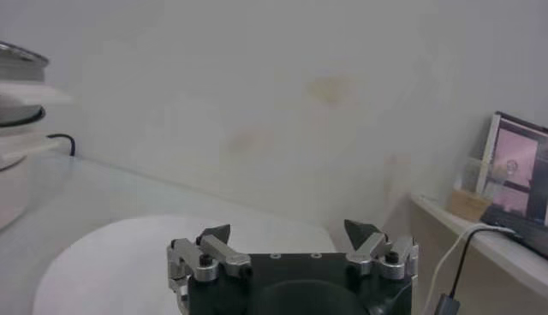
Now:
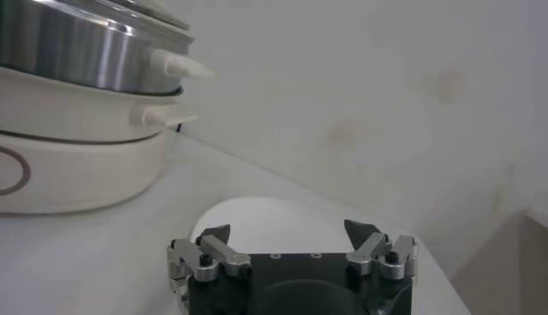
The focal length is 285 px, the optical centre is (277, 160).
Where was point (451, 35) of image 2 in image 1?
[328, 44]
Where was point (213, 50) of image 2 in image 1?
[101, 66]
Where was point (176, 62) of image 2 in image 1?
[8, 89]
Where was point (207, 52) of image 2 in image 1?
[95, 69]
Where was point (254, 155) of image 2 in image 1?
[159, 170]
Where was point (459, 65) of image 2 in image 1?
[338, 71]
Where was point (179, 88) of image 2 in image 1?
[38, 113]
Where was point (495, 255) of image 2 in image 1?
[392, 236]
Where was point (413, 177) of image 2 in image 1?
[314, 175]
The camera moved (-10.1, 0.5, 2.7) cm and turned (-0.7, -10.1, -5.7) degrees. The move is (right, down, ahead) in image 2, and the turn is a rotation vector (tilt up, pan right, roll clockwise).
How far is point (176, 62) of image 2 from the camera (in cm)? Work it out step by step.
In image 1: (8, 89)
Lens distortion: small
With the camera's turn undone = (8, 89) rotated by (0.7, 10.1, 5.7) degrees = (96, 74)
Disparity in x = 96 − 176 = -80 px
Pixels from centre = 96 − 277 = -181 px
Depth = (focal length × move right − pixels from centre × move ahead) ÷ disparity = (285 × (-10.1) − (-181) × 2.7) ÷ (-80) = (-2878.5 − (-488.7)) ÷ (-80) = -2389.8 ÷ (-80) = 29.9 cm
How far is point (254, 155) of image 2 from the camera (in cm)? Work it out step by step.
In image 1: (159, 170)
Lens distortion: small
With the camera's turn undone = (159, 170) rotated by (0.7, 10.1, 5.7) degrees = (214, 157)
Disparity in x = 214 − 254 = -40 px
Pixels from centre = 214 − 277 = -63 px
Depth = (focal length × move right − pixels from centre × move ahead) ÷ disparity = (285 × (-10.1) − (-63) × 2.7) ÷ (-40) = (-2878.5 − (-170.1)) ÷ (-40) = -2708.4 ÷ (-40) = 67.7 cm
